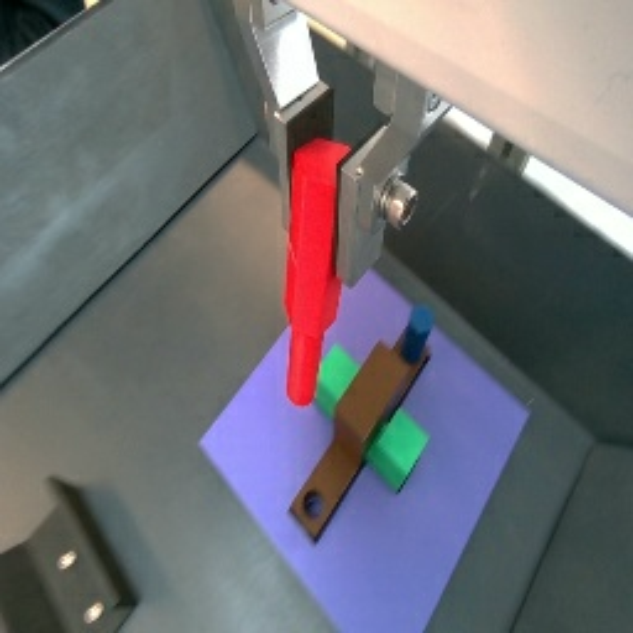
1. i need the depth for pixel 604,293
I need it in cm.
approximately 34.7 cm
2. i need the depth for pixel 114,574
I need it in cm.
approximately 36.4 cm
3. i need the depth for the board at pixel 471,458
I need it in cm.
approximately 36.3 cm
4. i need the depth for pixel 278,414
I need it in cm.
approximately 38.5 cm
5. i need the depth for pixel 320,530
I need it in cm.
approximately 33.7 cm
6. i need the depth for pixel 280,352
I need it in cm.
approximately 40.9 cm
